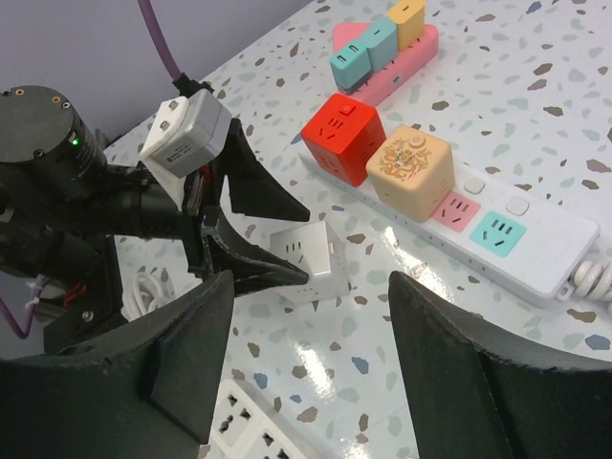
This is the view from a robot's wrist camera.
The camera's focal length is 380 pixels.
* **closest to lens, the beige cube at 411,169 or the pink block at 413,57:** beige cube
* **width across the beige cube at 411,169 (millimetres):** 74
* **range the beige cube at 411,169 to the pink block at 413,57 (millimetres):** 218
